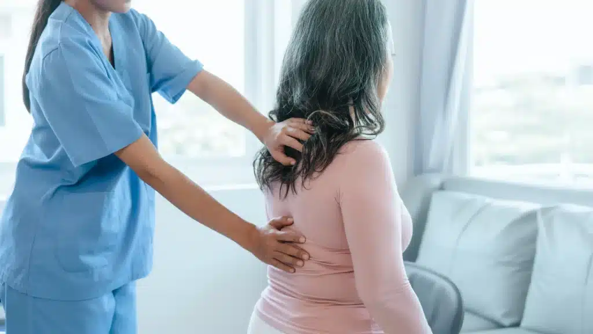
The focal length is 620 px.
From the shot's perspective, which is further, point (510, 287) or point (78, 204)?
point (510, 287)

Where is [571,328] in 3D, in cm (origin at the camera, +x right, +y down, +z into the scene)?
(82, 48, 185)

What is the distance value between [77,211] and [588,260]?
1449 millimetres

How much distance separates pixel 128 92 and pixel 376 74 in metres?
0.55

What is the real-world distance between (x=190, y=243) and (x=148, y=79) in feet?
3.39

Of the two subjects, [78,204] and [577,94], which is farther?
[577,94]

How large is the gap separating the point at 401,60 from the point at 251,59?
68 centimetres

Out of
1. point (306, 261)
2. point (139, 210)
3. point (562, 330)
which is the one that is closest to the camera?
point (306, 261)

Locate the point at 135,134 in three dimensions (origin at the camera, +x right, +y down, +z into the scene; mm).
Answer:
(-306, -61, 1175)

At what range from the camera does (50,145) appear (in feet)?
4.16

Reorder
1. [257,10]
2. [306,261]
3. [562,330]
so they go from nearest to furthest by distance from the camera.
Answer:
[306,261] → [562,330] → [257,10]

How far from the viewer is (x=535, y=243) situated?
2.12m

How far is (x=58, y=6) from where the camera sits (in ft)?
4.25

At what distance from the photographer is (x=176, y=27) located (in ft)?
8.68

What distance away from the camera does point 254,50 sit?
277 centimetres

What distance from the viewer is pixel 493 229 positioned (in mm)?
2205

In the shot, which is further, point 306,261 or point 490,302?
point 490,302

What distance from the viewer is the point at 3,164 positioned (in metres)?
2.34

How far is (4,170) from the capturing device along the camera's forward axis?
7.70 ft

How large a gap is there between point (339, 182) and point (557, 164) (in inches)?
66.2

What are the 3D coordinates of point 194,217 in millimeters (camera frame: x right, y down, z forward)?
(-196, 98, 1191)

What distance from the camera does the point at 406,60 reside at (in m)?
2.84

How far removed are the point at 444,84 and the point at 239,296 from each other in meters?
1.24
